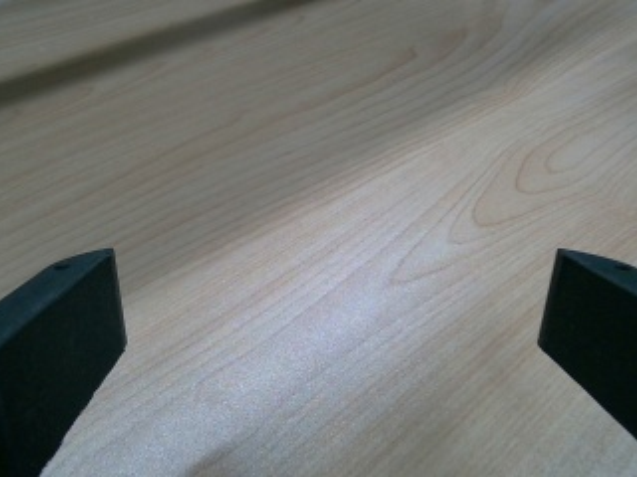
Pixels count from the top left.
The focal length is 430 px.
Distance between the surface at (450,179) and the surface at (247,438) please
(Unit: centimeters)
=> About 16.0 cm
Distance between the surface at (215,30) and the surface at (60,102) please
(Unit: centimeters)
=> About 17.8 cm
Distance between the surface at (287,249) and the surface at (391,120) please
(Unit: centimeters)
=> About 12.8 cm
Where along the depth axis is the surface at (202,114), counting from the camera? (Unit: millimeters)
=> About 292 mm
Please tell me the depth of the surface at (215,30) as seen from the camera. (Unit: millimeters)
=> About 425 mm
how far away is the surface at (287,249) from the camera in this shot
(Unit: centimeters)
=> About 19.3 cm
